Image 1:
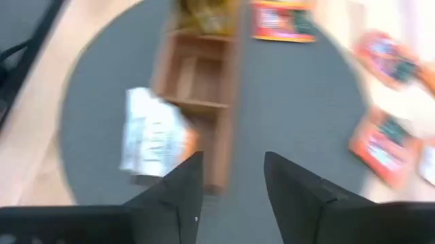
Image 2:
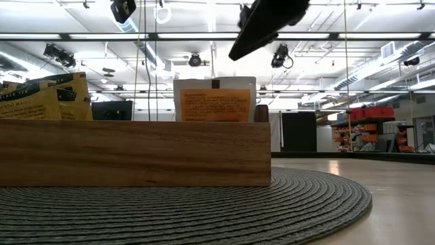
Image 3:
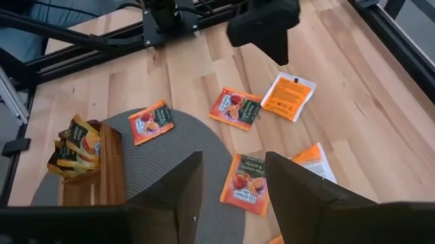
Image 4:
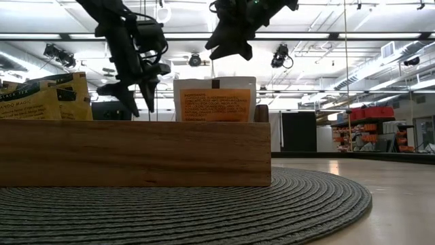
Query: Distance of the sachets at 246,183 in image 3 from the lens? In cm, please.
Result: 31.5
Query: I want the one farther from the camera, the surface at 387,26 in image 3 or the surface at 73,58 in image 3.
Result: surface at 73,58 in image 3
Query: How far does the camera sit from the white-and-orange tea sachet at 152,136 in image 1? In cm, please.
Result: 19.4
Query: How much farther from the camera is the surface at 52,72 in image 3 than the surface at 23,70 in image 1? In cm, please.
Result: 26.2
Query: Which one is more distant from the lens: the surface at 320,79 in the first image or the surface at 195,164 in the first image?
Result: surface at 320,79 in the first image
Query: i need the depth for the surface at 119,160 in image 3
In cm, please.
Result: 36.8
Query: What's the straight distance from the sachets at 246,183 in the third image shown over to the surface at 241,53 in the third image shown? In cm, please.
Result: 25.6
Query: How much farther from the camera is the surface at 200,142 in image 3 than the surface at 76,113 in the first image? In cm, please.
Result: 11.9
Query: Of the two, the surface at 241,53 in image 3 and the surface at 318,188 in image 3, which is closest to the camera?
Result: surface at 318,188 in image 3
